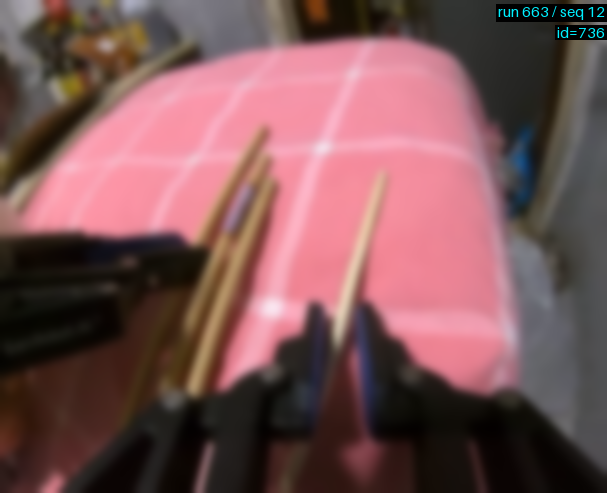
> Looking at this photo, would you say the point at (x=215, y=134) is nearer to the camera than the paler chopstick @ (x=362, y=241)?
no
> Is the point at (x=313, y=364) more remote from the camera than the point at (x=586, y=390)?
no
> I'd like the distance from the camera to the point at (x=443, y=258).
Roughly 0.129 m from the viewpoint.
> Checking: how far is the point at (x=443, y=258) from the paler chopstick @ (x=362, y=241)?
They're about 0.037 m apart.
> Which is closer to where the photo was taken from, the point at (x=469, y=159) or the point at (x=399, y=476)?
Going with the point at (x=399, y=476).
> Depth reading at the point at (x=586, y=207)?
0.613 m.
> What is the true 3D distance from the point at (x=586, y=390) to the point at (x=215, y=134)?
Somewhere around 0.970 m.
